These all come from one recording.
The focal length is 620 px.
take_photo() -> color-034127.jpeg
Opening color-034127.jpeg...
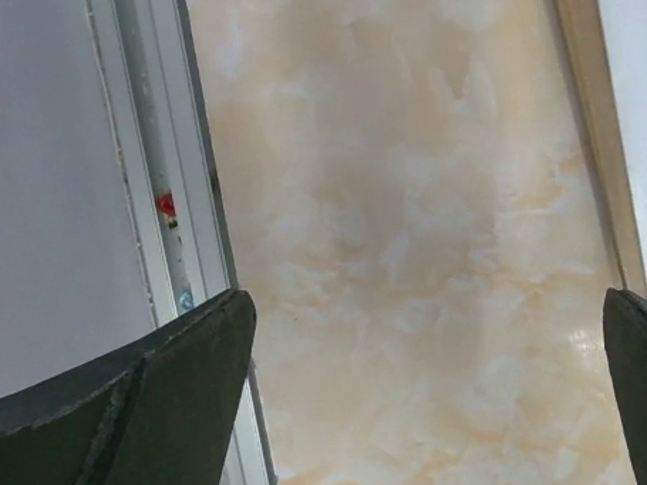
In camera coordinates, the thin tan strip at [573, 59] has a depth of 17.5 centimetres.
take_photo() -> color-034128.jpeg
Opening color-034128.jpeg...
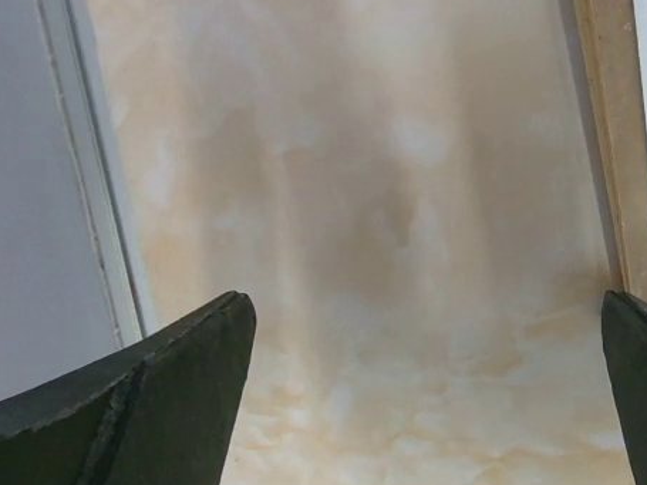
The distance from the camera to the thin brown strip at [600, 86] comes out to 13.1 centimetres.
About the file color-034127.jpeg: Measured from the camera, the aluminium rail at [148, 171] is 26.4 centimetres away.
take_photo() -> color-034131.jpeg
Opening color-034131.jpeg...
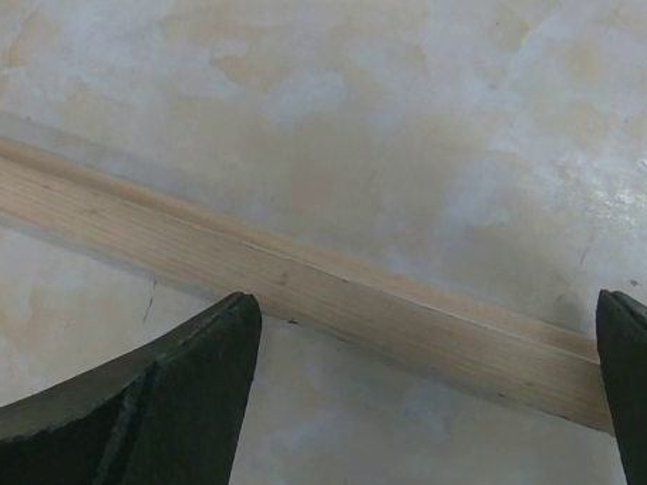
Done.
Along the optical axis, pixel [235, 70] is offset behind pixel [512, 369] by 3.3 centimetres.
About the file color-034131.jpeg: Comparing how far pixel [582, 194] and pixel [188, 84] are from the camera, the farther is pixel [188, 84].
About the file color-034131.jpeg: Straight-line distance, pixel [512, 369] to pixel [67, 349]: 12.8 centimetres.
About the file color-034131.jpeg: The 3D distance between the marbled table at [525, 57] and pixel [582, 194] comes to 4.2 centimetres.
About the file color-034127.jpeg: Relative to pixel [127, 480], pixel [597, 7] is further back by 7.7 centimetres.
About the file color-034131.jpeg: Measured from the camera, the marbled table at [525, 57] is 16.6 centimetres away.
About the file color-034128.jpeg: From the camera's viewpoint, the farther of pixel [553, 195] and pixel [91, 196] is pixel [91, 196].
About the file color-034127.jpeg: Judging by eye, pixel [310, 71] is 19.6 centimetres from the camera.
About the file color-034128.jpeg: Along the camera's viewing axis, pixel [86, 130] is 25.2 centimetres out.
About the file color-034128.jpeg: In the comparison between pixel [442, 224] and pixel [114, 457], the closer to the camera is pixel [114, 457].
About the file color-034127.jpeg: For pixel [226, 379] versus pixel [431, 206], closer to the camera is pixel [226, 379].
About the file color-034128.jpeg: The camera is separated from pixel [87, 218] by 26.0 centimetres.
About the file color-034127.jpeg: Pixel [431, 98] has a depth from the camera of 18.8 centimetres.
